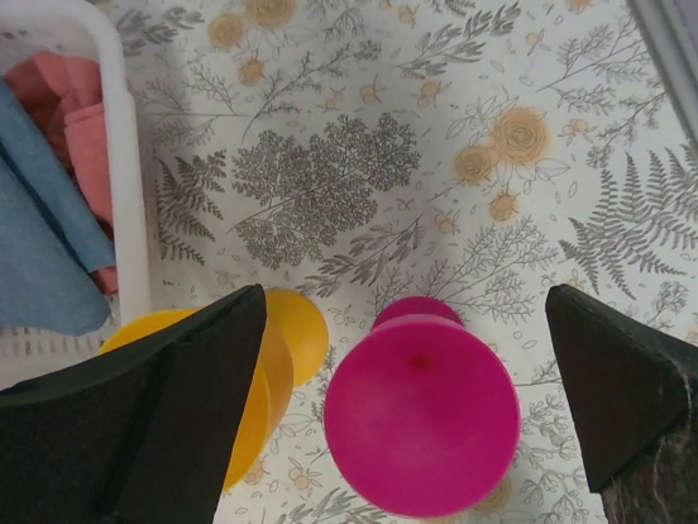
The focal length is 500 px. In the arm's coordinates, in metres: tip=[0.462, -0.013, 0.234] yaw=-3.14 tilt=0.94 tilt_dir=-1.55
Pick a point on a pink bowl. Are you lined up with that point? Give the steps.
Pink bowl: pixel (402, 452)
Spot straight below the gripper: (416, 275)
Offset right in the image ≈ -0.004 m
Offset up in the image ≈ -0.076 m
Image right, in the arm's axes = (cos(yaw), sin(yaw)) = (cos(-3.14), sin(-3.14)) = (-1.000, -0.002)
Image up, in the arm's axes = (-sin(yaw), cos(yaw)) = (0.002, -1.000)
Move = offset right · image right + offset up · image up = -0.004 · (-1.000, -0.002) + (-0.076) · (0.002, -1.000) = (0.004, 0.076) m
Target = tip + move = (0.462, -0.013) + (0.004, 0.076) = (0.466, 0.063) m
Distance to move = √(0.004² + 0.076²) = 0.076 m
Lined up (within 0.02 m)? 0.076 ≥ 0.02, so no
